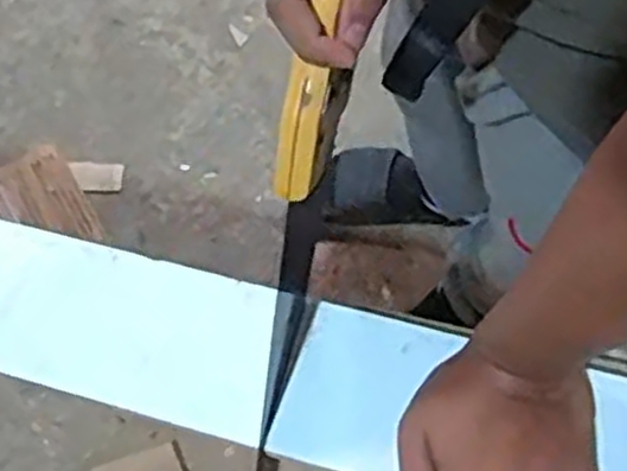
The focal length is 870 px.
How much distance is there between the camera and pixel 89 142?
136.2 cm

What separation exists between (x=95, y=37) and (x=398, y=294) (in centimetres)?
65.7

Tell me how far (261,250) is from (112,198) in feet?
0.829

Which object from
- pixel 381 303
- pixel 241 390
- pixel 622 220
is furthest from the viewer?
pixel 381 303

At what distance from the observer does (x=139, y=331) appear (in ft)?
1.769

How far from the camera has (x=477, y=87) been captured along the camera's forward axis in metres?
0.620

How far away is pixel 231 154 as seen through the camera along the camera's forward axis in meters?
1.365

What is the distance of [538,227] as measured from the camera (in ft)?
2.193

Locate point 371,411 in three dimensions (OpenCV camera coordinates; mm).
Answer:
(33, 103, 520)

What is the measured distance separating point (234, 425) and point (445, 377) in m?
0.125

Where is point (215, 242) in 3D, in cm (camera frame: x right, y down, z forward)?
(-15.2, 1.1, 131.8)

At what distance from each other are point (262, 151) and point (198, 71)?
185mm

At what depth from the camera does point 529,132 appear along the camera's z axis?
1.984ft

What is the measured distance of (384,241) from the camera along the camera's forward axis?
1312 millimetres

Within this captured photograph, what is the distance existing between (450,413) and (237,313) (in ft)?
0.468

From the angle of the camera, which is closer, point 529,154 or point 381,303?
point 529,154

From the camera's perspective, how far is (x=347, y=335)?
0.538 meters

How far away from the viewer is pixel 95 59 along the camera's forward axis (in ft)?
4.670

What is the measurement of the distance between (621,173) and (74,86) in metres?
1.196

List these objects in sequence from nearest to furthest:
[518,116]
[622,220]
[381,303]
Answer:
[622,220] → [518,116] → [381,303]

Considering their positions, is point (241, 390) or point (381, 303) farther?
point (381, 303)

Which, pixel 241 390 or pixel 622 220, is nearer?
pixel 622 220

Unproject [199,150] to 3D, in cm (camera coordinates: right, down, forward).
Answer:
(-18.2, -13.5, 137.2)
